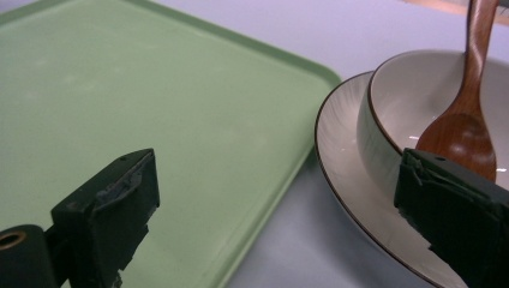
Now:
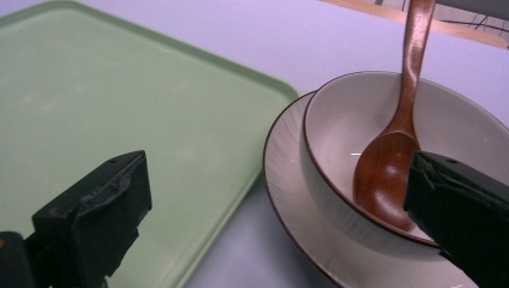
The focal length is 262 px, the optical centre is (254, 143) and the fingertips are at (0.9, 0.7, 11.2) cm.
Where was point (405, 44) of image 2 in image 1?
[469, 22]
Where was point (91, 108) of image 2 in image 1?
[131, 89]
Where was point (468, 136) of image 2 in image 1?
out of view
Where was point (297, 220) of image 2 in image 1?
[352, 201]
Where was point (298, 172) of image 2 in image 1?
[351, 155]
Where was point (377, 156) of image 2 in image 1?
[438, 137]
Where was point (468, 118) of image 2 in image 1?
out of view
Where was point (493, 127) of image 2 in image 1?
out of view
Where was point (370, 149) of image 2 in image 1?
[430, 130]
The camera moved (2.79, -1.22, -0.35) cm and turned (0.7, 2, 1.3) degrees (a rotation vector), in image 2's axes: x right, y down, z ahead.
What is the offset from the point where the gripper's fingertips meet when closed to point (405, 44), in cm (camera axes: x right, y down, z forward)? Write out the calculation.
Same point in image 1: (469, 22)
Lens distortion: small
Without the rotation = (469, 22) rotated by (-0.7, -2, -1.3) degrees = (450, 24)
Shift in x = 450 - 405 = 45 px
Pixels from centre = 450 - 254 = 196 px
Depth = (focal length * move right - pixels from centre * move ahead) / shift = (262 * 2.79 - 196 * (-0.35)) / 45 = (730.98 - (-68.6)) / 45 = 799.58 / 45 = 17.8 cm
Right of the camera ≈ 10.4 cm
Down from the camera ≈ -6.8 cm
Offset = (right, down, depth) - fingertips = (10.4, -6.8, 17.8) - (0.9, 0.7, 11.2) = (9.5, -7.5, 6.6) cm
If I closed now, would that point be between the fingertips? no
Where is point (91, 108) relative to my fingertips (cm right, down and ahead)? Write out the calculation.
Same point in image 1: (131, 89)
Lens distortion: small
Without the rotation = (131, 89) rotated by (-0.7, -2, -1.3) degrees = (119, 94)
Shift in x = 119 - 91 = 28 px
Pixels from centre = 119 - 254 = -135 px
Depth = (focal length * move right - pixels from centre * move ahead) / shift = (262 * 2.79 - (-135) * (-0.35)) / 28 = (730.98 - 47.25) / 28 = 683.73 / 28 = 24.4 cm
Right of the camera = (x - centre x) * depth / focal length = (91 - 254) * 24.4 / 262 = -15.2 cm
Down from the camera = (y - centre y) * depth / focal length = (108 - 143) * 24.4 / 262 = -3.3 cm
Offset = (right, down, depth) - fingertips = (-15.2, -3.3, 24.4) - (0.9, 0.7, 11.2) = (-16.1, -4.0, 13.2) cm
If I closed now, would that point be between the fingertips? no
